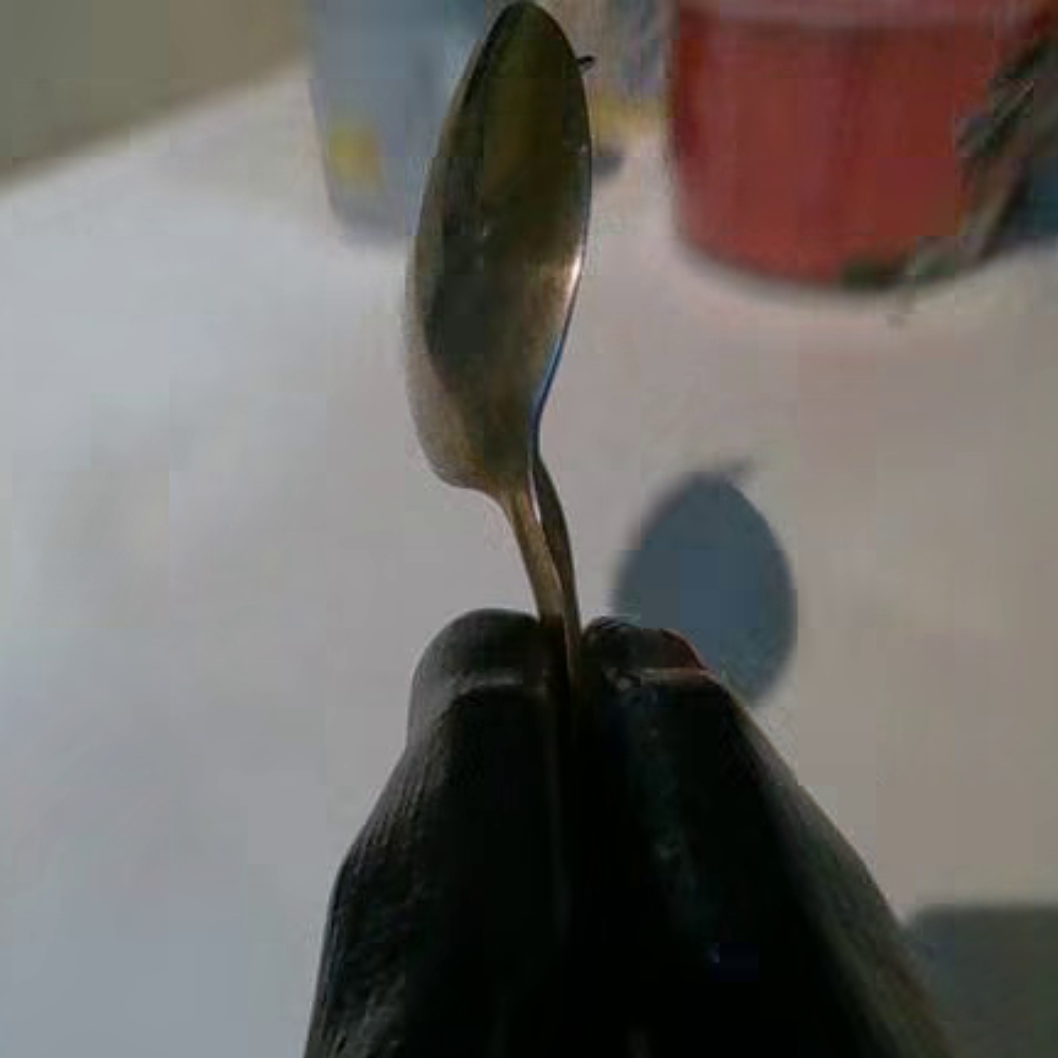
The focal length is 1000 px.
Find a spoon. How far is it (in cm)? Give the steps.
Location: (501, 222)
Edge pixels: (408, 334), (562, 339)
Size in the image = √((562 − 408)² + (339 − 334)²) = 154 px
Real size ≈ 1.9 cm
Depth = focal length × real size ÷ size in the image = 1000 × 1.9 ÷ 154 = 12.3 cm
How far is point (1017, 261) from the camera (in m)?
0.317
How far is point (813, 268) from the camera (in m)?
0.289
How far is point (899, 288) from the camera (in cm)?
29.1
